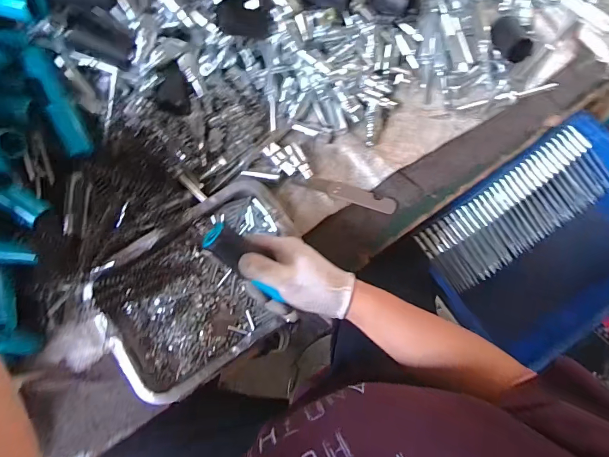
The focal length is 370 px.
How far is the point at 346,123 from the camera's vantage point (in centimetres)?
48.5

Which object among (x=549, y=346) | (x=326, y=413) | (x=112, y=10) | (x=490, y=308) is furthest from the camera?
(x=490, y=308)

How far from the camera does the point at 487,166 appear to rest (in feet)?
1.567

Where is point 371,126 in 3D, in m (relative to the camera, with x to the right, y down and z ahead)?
(0.088, -0.132, 0.482)

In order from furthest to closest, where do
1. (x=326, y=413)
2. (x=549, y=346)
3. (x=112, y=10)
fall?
(x=549, y=346) > (x=112, y=10) > (x=326, y=413)

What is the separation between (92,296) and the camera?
1.460 ft

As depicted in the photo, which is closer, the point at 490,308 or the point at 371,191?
the point at 371,191

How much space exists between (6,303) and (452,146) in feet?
1.853

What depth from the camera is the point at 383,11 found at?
1.515 feet

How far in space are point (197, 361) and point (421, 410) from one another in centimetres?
26.6

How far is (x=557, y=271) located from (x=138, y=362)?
806mm

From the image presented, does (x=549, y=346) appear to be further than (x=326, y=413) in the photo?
Yes

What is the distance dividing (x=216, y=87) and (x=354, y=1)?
20.7 centimetres

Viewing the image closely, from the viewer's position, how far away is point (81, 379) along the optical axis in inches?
18.47

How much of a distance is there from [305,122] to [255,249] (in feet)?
0.675

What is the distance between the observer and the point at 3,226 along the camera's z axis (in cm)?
42.1

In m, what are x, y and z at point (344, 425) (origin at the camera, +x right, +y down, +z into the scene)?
(0.038, 0.185, 0.347)

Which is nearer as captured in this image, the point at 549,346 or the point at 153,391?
the point at 153,391

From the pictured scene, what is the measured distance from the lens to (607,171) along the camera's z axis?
0.675 meters

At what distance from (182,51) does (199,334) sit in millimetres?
353

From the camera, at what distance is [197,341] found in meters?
0.459

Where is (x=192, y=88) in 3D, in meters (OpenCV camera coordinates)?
(-0.138, -0.172, 0.455)

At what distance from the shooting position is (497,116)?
47.9 centimetres
